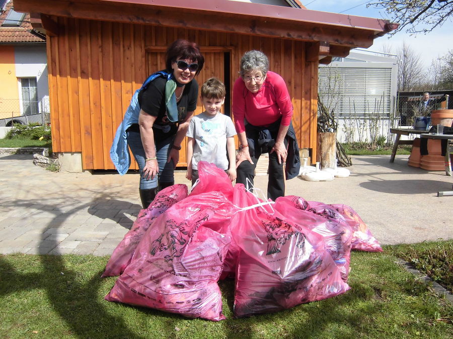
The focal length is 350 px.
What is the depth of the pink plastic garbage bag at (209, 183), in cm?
261.3
